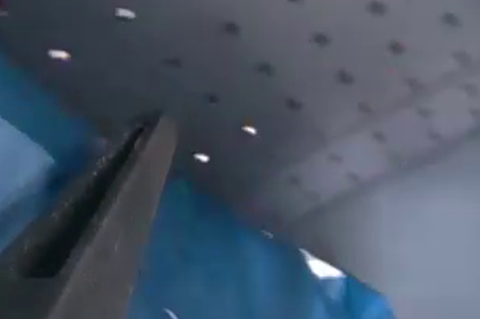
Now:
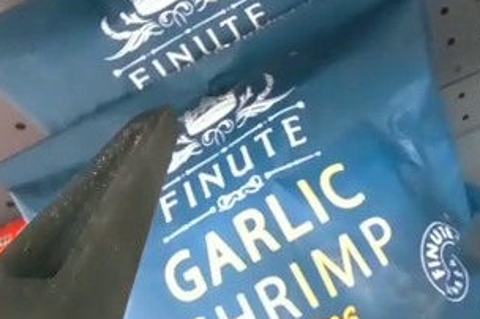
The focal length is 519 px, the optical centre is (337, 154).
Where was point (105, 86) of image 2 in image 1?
out of view
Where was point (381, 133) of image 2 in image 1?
out of view
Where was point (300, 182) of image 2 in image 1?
out of view
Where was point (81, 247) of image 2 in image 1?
on the gripper
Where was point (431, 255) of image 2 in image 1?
out of view
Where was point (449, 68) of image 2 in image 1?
[293, 137]
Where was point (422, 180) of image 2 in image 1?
out of view
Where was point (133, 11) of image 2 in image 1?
out of view
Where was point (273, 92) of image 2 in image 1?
out of view
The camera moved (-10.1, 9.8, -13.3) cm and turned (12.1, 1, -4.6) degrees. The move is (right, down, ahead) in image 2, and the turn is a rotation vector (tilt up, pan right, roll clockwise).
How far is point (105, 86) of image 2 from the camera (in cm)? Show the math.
In image 1: out of view, so can't triangulate
Depth ≈ 22.9 cm
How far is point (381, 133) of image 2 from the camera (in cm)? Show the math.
In image 1: out of view, so can't triangulate
Depth ≈ 22.6 cm
